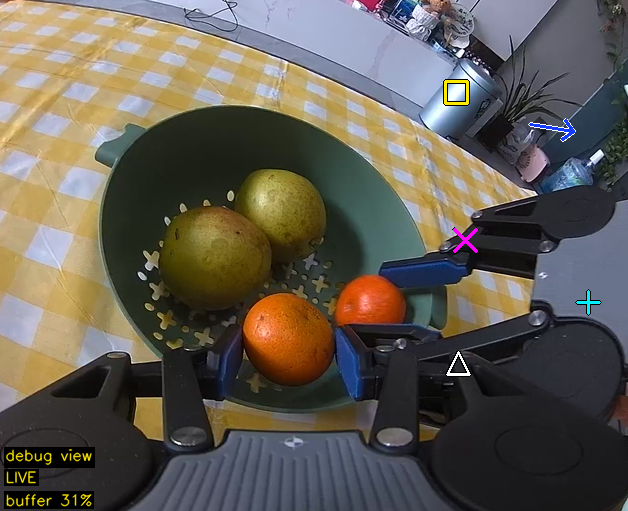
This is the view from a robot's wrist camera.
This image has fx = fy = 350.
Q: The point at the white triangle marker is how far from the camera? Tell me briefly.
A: Estimated at 3.7 inches.
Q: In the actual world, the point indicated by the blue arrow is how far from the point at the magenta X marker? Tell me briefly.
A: It's about 108.1 inches.
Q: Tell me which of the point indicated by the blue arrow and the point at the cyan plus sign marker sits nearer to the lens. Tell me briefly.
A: The point at the cyan plus sign marker is nearer.
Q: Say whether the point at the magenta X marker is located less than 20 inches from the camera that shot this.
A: Yes.
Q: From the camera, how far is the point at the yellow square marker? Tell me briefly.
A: The camera is 55.8 inches from the point at the yellow square marker.
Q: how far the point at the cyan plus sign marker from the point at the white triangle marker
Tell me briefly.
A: 2.5 inches or so.
